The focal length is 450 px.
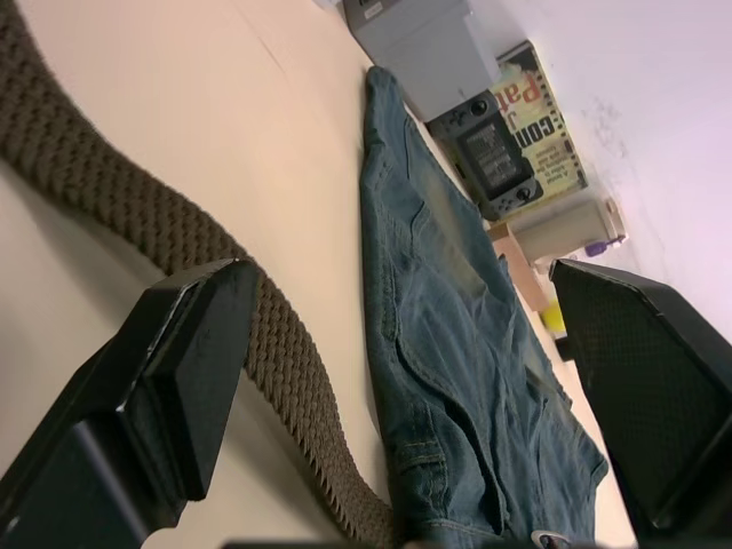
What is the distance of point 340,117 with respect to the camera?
0.35m

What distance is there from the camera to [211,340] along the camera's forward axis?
7.2 cm

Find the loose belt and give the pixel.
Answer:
(138, 240)

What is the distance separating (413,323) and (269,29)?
227 mm

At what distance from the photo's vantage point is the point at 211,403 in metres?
0.07

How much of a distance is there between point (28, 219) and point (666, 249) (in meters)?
1.01

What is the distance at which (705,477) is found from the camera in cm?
6.0

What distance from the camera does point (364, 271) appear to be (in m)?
0.28

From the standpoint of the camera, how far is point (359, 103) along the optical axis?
415 millimetres

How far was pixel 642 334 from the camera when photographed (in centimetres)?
7.0

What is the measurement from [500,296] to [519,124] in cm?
33.0

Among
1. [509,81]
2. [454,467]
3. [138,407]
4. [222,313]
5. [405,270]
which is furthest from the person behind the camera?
[509,81]

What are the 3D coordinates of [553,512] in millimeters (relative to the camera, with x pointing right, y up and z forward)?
(159, -201, 370)

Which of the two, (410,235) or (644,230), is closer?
(410,235)

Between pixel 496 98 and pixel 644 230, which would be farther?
pixel 644 230

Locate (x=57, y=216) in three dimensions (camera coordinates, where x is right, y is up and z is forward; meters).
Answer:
(-0.084, 0.015, 0.122)

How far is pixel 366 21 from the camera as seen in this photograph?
0.48 meters

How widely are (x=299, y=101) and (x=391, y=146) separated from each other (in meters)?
0.12
